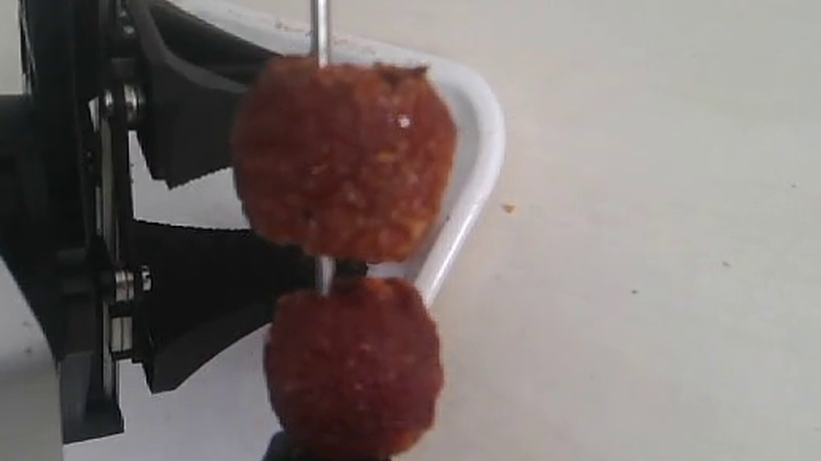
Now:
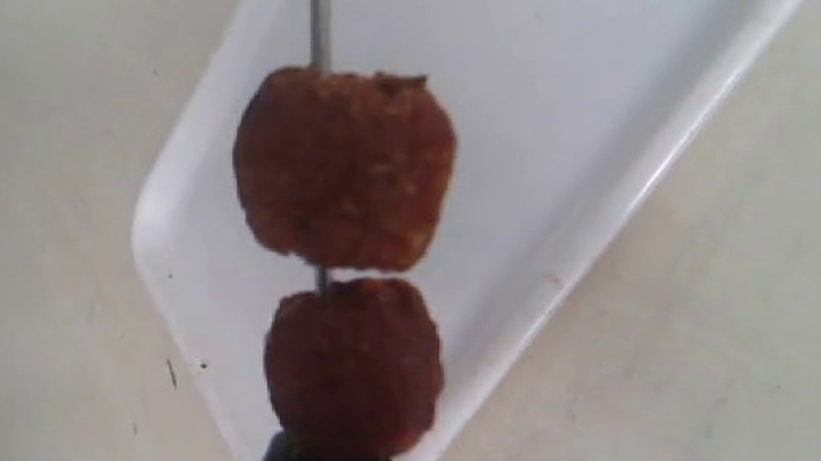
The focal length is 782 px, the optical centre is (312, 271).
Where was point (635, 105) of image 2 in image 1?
hidden
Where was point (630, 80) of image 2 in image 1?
hidden
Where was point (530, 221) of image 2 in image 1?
out of view
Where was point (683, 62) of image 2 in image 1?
hidden
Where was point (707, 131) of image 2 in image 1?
hidden
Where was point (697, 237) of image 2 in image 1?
out of view
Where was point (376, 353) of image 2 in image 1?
moved
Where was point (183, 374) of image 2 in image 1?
out of view
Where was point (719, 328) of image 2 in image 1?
out of view
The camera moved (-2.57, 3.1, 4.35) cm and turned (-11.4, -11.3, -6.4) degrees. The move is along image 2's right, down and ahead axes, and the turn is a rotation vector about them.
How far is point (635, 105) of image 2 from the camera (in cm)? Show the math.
In image 1: hidden, so can't triangulate
Depth by eye ≈ 19.0 cm
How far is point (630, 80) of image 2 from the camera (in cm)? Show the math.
In image 1: hidden, so can't triangulate
Depth by eye ≈ 19.2 cm
